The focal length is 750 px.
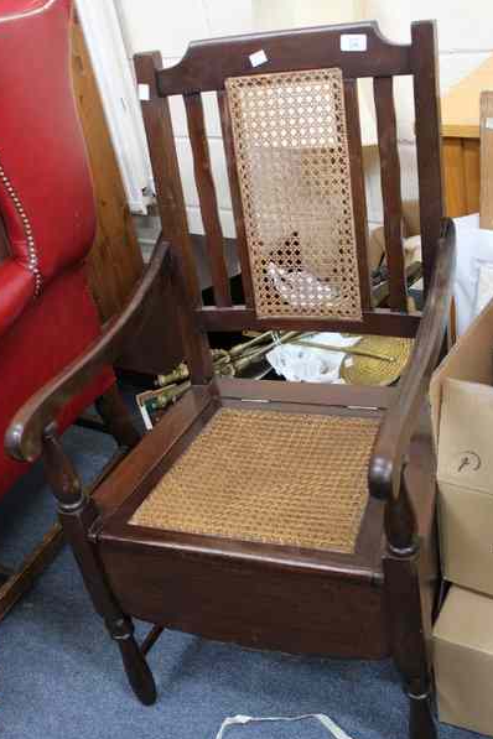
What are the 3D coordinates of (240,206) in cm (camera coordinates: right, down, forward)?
(-1, -27, 124)

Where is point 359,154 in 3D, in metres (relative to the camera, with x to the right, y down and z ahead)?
(0.17, -0.33, 1.14)

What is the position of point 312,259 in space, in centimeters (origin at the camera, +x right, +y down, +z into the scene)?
(11, -18, 124)

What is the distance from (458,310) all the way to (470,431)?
397mm

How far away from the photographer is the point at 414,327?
3.90 ft

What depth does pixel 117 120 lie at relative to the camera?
2029 millimetres

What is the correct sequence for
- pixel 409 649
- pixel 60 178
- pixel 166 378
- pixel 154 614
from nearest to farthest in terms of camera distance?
pixel 409 649
pixel 154 614
pixel 60 178
pixel 166 378

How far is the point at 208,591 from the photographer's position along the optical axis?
3.55 ft

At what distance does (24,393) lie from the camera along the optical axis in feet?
4.89

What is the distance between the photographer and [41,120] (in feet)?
4.42

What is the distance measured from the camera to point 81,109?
195 cm

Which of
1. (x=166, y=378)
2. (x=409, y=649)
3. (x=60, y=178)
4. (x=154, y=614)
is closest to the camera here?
(x=409, y=649)

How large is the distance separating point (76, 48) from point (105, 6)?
0.44ft

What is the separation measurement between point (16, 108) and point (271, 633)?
95 cm

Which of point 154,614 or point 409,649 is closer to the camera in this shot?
point 409,649

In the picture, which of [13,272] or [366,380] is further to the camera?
[366,380]

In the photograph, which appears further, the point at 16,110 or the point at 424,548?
the point at 16,110

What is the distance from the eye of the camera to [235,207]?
4.09ft

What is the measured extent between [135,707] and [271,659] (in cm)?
26

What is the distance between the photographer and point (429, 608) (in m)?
1.06

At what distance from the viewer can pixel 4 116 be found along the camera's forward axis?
4.17 ft

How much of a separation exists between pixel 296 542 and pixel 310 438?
240 mm

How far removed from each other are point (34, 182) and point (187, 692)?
3.16 ft
